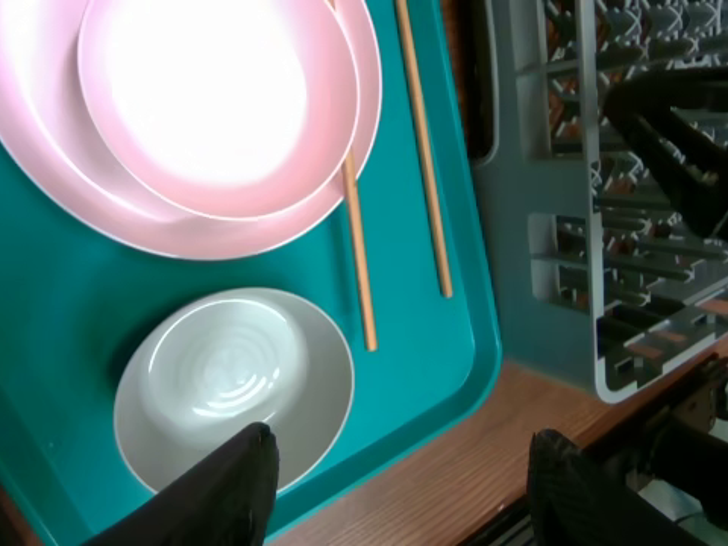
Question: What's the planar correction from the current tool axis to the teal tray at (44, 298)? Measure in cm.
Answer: You'd move 17.5 centimetres left and 4.3 centimetres down.

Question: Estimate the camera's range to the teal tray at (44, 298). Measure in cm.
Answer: 23.8 centimetres, roughly.

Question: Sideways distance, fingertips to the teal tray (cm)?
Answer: From here, 17.5 centimetres left.

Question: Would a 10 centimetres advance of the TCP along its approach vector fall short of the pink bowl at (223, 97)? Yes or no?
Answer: yes

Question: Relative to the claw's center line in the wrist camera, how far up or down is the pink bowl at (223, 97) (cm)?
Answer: About 4.2 centimetres up.

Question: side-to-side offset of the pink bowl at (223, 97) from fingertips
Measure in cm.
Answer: From here, 9.4 centimetres left.

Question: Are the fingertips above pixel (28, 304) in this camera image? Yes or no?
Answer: No.

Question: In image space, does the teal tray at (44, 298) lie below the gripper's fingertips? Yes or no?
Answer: No.

